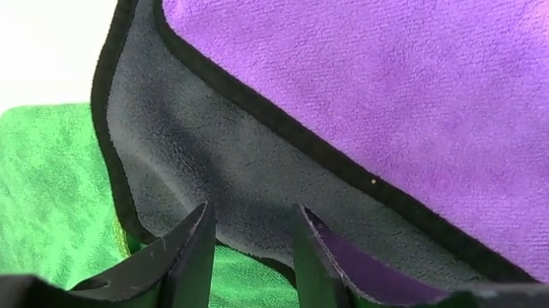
gripper lateral delta to the purple towel at 407,39: right: 5.9 cm
the green towel at 45,222 offset left or right: left: 13.9 cm
end effector to the green towel at 45,222 axial: 5.3 cm
